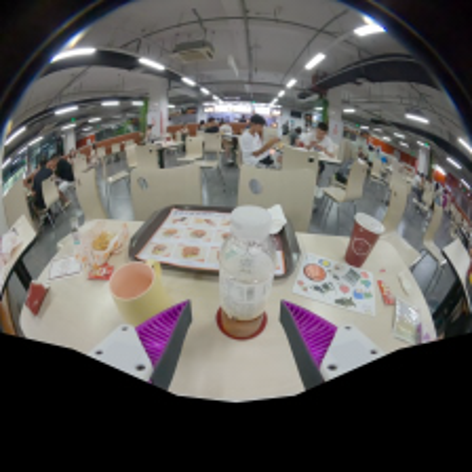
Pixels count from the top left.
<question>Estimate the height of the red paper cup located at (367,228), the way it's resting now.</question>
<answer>Around 0.120 m</answer>
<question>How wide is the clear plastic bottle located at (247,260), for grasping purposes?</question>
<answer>Around 0.060 m</answer>
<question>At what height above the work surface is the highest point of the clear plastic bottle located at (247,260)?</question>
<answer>Around 0.207 m</answer>
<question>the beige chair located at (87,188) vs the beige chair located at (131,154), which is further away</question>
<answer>The beige chair located at (131,154)</answer>
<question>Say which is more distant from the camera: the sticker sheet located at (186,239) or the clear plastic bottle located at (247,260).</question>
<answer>The sticker sheet</answer>
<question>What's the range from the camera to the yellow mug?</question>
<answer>Around 0.295 m</answer>
